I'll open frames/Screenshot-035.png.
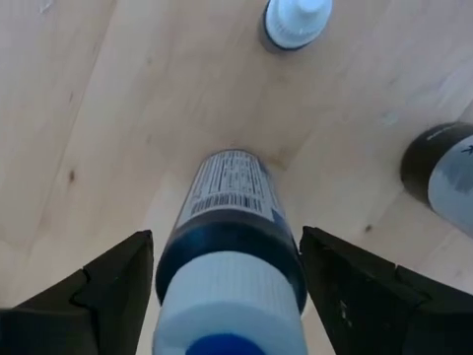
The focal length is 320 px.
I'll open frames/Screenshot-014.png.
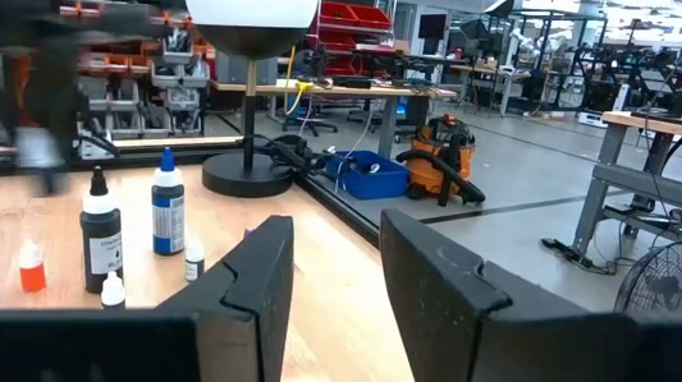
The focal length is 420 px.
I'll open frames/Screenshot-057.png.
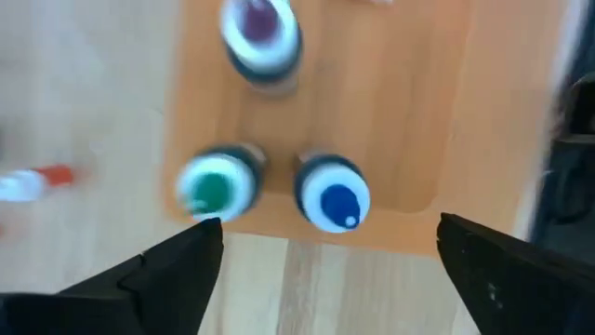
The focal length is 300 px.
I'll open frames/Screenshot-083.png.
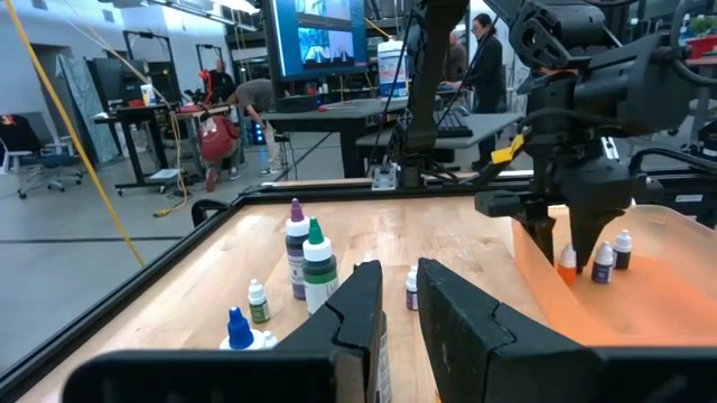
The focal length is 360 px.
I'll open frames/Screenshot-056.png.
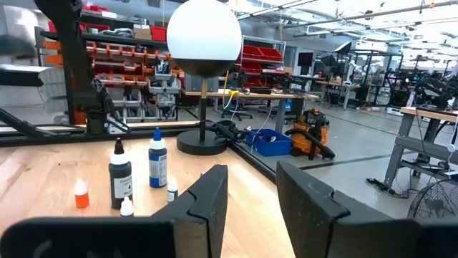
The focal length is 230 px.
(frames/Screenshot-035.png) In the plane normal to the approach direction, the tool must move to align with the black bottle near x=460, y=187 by 70 millimeters to the right and 21 millimeters up.
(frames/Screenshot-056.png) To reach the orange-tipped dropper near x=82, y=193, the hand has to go left.
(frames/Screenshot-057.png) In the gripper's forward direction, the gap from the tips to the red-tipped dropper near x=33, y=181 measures 70 millimeters.
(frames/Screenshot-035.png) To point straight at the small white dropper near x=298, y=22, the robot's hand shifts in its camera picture up.
